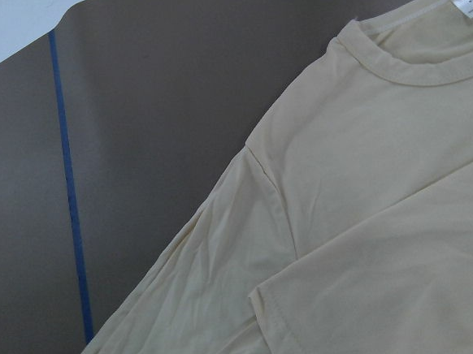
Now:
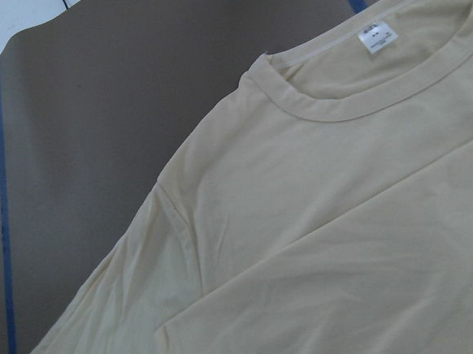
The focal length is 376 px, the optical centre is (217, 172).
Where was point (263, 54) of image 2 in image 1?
[353, 20]
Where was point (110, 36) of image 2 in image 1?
[179, 7]
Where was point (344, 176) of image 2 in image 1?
[446, 138]
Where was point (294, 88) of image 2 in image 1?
[388, 53]
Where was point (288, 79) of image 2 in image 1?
[378, 44]
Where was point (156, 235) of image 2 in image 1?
[243, 200]
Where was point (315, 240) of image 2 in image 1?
[419, 200]
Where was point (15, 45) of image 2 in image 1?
[72, 17]
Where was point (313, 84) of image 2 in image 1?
[407, 49]
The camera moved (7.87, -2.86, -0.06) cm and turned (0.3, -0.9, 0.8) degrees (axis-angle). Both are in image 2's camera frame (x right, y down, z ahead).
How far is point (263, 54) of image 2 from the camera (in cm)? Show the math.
In image 1: (353, 20)
Lens distortion: small
With the camera's turn undone = (353, 20) rotated by (-0.3, 0.9, -0.8) degrees = (357, 19)
Parallax in x = 357 - 263 = 94 px
Pixels from centre = 357 - 217 = 140 px
Depth = (focal length × move right - pixels from centre × move ahead) / parallax = (376 × 7.87 - 140 × (-0.06)) / 94 = (2959.12 - (-8.4)) / 94 = 2967.52 / 94 = 31.6 cm
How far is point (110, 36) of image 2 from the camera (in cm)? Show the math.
In image 1: (179, 7)
Lens distortion: small
With the camera's turn undone = (179, 7) rotated by (-0.3, 0.9, -0.8) degrees = (183, 10)
Parallax in x = 183 - 110 = 73 px
Pixels from centre = 183 - 217 = -34 px
Depth = (focal length × move right - pixels from centre × move ahead) / parallax = (376 × 7.87 - (-34) × (-0.06)) / 73 = (2959.12 - 2.04) / 73 = 2957.08 / 73 = 40.5 cm
